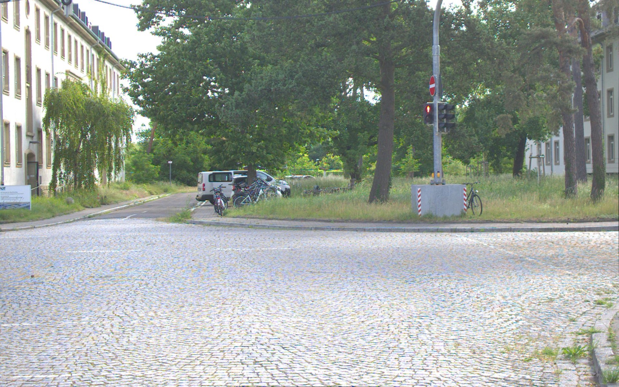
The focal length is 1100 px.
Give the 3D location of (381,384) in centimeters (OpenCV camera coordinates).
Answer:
(54, 141, 806)

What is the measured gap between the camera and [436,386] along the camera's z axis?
8023mm

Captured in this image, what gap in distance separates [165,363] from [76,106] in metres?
54.0

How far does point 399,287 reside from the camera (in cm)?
1468

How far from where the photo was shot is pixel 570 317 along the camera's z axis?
1192 centimetres

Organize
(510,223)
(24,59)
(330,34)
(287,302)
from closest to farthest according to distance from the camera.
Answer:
(287,302), (510,223), (330,34), (24,59)

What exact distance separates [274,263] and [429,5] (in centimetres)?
1952

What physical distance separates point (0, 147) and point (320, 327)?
4192 centimetres

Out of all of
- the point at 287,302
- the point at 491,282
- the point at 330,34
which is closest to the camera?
the point at 287,302

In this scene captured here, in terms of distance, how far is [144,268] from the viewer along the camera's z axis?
17.8 metres

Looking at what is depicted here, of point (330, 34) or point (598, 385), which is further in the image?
point (330, 34)

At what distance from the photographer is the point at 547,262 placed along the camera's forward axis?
18.7m

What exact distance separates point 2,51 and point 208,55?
996 cm

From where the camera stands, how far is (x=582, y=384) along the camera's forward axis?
8317 mm

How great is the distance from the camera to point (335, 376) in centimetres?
832

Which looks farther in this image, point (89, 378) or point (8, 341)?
point (8, 341)

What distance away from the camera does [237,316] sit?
38.2ft

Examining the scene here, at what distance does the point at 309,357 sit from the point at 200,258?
10923 mm

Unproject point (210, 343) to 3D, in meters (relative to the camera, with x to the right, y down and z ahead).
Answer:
(-0.87, 1.36, 9.86)

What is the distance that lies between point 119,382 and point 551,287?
317 inches

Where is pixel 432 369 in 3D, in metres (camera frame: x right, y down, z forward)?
(0.99, 1.41, 8.72)

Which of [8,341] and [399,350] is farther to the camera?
[8,341]

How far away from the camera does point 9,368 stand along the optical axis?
8810 mm
